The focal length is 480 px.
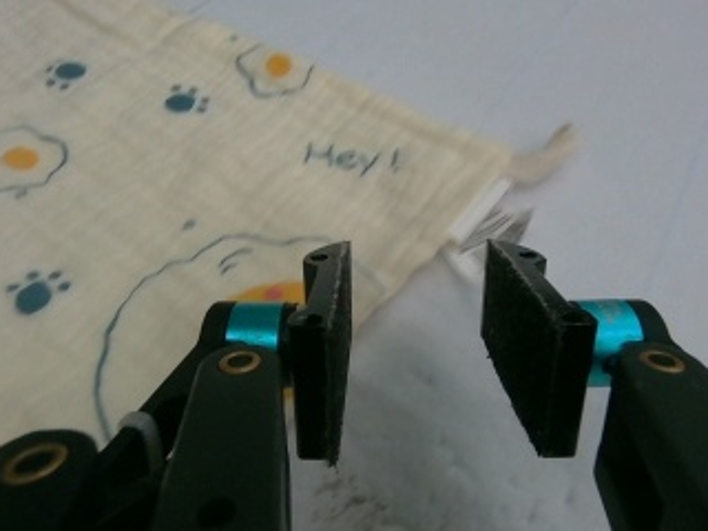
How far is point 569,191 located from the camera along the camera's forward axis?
6.80 inches

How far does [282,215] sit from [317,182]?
19mm

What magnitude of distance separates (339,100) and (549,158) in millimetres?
85

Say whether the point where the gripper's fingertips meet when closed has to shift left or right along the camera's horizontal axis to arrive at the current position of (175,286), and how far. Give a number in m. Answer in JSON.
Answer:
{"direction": "left", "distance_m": 0.066}

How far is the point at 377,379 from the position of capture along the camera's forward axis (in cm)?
13.3

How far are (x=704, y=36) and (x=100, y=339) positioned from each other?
29.6 cm

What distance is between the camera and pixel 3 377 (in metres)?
0.129

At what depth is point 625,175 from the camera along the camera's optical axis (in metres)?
0.178

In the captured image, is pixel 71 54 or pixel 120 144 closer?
pixel 120 144

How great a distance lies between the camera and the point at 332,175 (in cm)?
17.2

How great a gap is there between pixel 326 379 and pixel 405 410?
2.44 inches

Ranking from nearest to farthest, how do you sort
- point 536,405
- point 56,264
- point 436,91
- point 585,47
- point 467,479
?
point 536,405, point 467,479, point 56,264, point 436,91, point 585,47

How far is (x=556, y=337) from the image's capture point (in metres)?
0.070

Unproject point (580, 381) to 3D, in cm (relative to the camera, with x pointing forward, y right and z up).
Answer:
(7.1, 3.4, -1.7)

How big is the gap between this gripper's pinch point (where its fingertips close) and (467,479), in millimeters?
51

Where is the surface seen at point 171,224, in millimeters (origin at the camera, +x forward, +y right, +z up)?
(158, -59, 13)

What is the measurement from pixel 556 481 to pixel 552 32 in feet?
0.667

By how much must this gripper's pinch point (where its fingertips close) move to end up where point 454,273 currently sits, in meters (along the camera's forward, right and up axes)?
(0.040, 0.020, 0.004)

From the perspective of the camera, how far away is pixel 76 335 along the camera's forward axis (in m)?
0.136

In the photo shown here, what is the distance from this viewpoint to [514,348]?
85mm

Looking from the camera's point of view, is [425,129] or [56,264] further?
[425,129]

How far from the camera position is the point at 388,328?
0.464ft

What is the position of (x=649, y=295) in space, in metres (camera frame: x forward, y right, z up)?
(0.151, 0.095, -0.010)

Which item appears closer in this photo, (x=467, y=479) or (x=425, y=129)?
(x=467, y=479)

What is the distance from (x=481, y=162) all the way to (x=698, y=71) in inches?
5.06

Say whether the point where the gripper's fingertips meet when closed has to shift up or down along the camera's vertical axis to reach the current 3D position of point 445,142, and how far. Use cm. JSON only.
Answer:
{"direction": "up", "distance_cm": 5.3}

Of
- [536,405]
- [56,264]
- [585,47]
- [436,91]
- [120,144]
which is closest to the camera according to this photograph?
[536,405]
